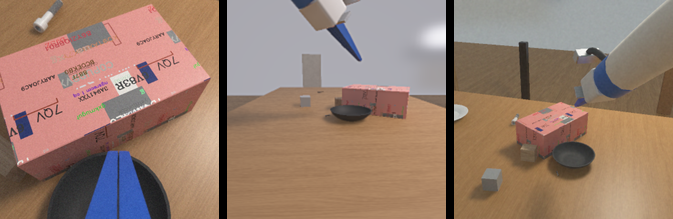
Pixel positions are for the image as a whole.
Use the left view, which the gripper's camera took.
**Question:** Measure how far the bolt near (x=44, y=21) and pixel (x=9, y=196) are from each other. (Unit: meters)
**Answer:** I'd say 0.23 meters.

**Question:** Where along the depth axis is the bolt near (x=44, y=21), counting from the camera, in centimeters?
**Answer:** Depth: 35 centimeters.

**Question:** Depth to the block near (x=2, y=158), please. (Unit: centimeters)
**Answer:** The block near (x=2, y=158) sits about 25 centimeters away.

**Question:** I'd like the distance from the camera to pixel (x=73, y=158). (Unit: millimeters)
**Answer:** It's 249 millimeters away.

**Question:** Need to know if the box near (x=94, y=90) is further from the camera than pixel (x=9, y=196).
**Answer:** no

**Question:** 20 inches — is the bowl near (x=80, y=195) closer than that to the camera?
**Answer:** yes

